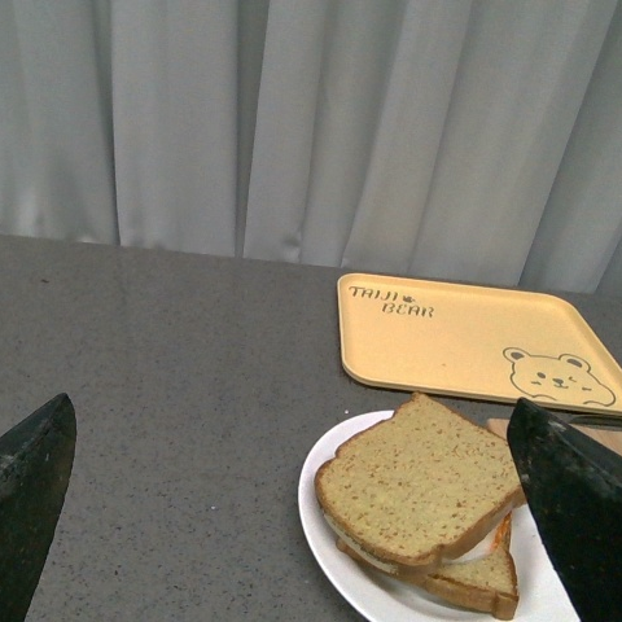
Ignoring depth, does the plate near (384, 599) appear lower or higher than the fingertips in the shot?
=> In the shot, the plate near (384, 599) appears lower than the fingertips.
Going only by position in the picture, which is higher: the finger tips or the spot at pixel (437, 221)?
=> In the picture, the spot at pixel (437, 221) appears higher than the finger tips.
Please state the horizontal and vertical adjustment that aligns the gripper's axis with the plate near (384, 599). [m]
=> You'd move 0.081m right and 0.249m down.
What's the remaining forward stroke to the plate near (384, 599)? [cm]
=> Close to 11.3cm.
